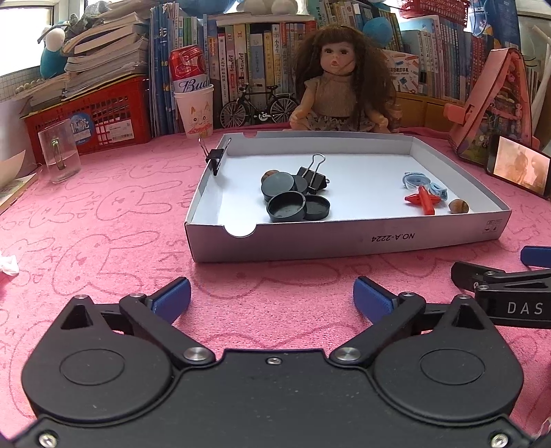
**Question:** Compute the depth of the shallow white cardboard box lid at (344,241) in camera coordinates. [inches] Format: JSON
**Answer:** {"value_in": 6.9}

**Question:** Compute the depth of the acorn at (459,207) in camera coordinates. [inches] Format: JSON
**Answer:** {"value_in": 8.7}

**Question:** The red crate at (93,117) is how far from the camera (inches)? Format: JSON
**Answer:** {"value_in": 17.4}

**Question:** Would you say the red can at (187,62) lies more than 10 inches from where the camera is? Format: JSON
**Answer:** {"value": true}

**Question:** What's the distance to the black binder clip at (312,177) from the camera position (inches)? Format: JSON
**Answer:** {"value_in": 10.4}

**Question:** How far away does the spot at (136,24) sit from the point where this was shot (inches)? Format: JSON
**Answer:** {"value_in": 13.8}

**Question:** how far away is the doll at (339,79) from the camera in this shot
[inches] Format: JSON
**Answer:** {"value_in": 16.1}

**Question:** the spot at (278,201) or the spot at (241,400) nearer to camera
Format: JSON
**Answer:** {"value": "spot at (241,400)"}

